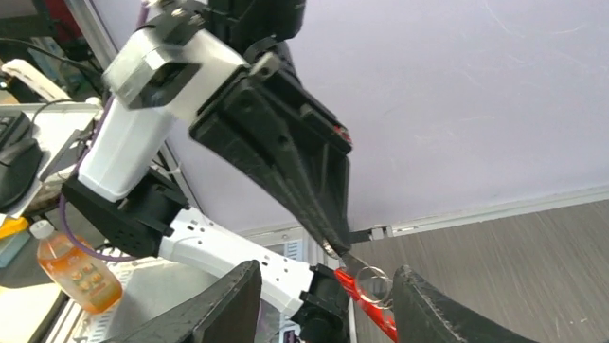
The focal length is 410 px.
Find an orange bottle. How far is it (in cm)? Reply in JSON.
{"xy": [80, 272], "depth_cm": 72.4}
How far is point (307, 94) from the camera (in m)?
0.287
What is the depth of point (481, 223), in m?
0.779
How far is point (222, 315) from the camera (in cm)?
9.7
